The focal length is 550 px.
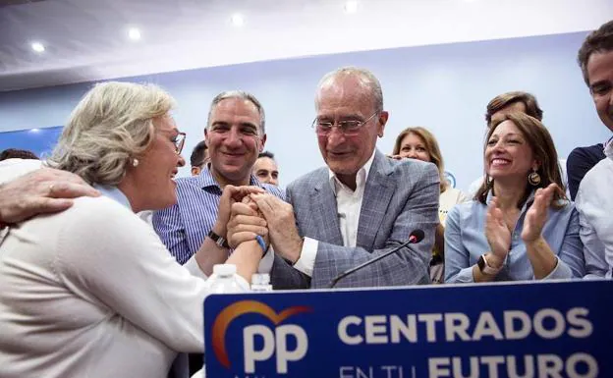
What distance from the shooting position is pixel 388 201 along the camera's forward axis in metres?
1.75

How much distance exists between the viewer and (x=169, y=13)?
4910 millimetres

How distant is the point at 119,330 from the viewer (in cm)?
120

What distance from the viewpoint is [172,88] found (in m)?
6.21

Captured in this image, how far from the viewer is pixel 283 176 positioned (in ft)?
18.9

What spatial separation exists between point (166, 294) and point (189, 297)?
0.17 feet

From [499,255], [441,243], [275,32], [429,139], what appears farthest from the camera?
[275,32]

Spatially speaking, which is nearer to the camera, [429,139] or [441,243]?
[441,243]

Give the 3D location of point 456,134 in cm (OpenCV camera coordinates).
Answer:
(146, -54, 538)

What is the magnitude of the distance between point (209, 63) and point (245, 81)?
0.44 metres

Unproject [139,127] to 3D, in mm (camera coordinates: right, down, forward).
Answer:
(-447, -165, 1472)

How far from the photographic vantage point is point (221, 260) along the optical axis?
1.79 metres

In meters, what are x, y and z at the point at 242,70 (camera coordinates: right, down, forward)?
(-0.70, -1.30, 6.04)

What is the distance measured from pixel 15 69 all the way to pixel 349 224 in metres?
5.82

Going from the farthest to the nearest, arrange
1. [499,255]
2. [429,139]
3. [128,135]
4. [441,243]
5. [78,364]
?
[429,139] > [441,243] > [499,255] > [128,135] > [78,364]

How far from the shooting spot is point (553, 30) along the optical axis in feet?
17.5

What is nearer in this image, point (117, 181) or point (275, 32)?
point (117, 181)

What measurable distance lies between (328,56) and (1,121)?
13.9 ft

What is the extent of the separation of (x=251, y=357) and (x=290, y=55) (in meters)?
5.39

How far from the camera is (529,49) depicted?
17.6 feet

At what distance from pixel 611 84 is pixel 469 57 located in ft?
13.3

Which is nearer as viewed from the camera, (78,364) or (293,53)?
(78,364)

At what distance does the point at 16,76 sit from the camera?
6.43 m
